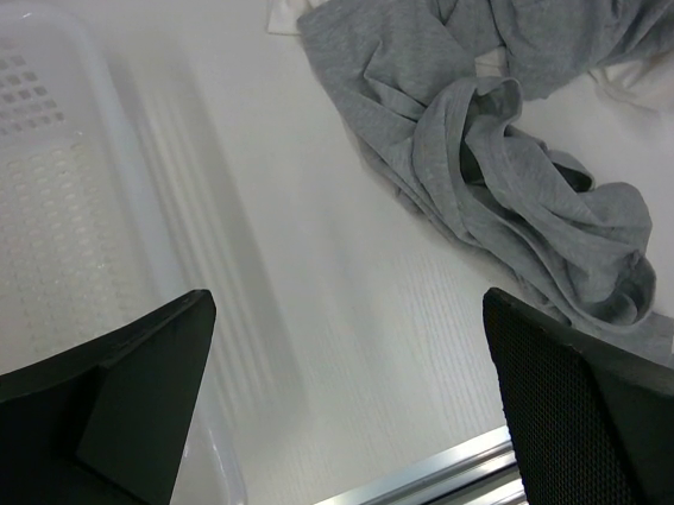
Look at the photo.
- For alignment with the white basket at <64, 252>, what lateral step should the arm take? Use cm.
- 21.2 centimetres to the left, approximately.
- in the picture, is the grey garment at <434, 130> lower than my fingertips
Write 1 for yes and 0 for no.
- 0.
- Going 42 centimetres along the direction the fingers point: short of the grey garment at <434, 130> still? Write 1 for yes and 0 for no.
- 0
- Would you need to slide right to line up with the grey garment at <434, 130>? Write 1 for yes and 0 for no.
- 1
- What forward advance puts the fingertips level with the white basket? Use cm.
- I'd say 13.5 centimetres.
